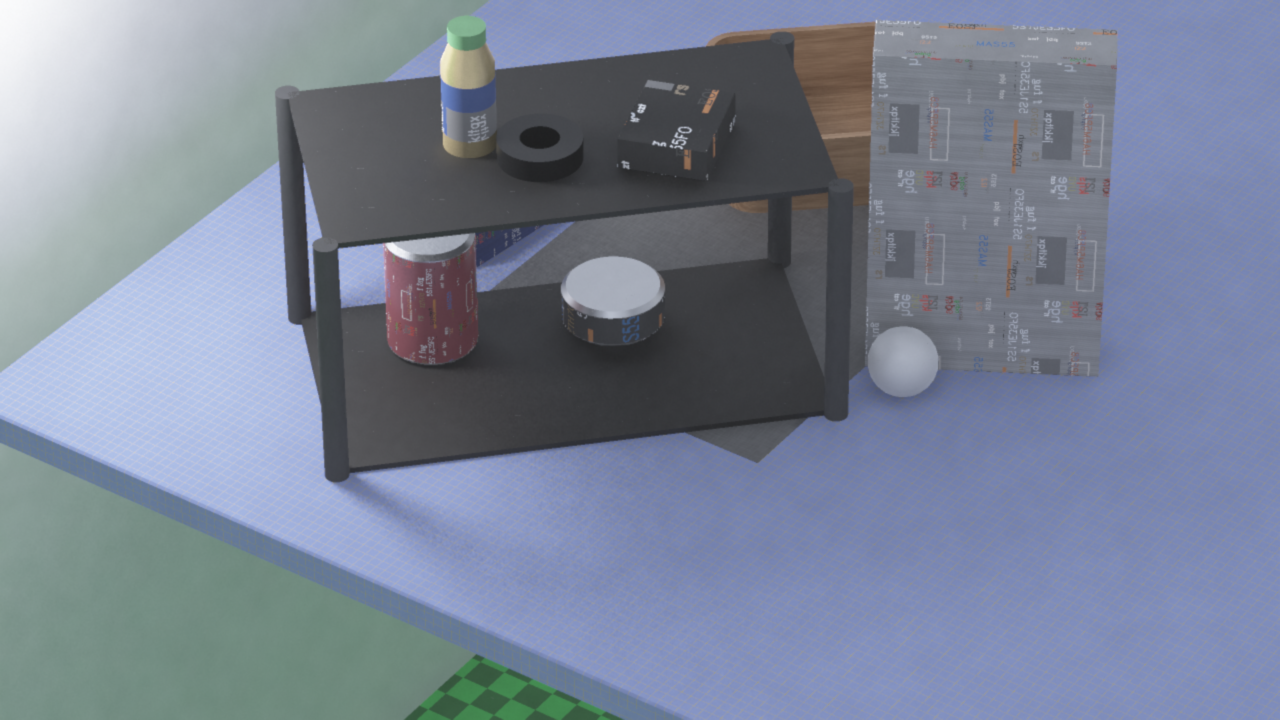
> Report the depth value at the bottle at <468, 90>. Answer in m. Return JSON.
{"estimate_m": 3.91}
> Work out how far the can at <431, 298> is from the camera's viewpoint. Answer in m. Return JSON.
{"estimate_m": 4.05}
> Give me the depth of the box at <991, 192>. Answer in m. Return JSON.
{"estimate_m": 3.99}
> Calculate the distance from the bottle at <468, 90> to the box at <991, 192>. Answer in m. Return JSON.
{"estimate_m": 0.42}
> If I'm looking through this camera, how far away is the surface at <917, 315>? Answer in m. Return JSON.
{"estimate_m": 4.06}
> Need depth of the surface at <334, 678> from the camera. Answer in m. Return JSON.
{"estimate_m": 4.91}
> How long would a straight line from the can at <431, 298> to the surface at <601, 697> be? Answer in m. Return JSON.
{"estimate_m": 0.42}
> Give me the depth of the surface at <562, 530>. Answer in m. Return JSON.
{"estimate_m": 3.93}
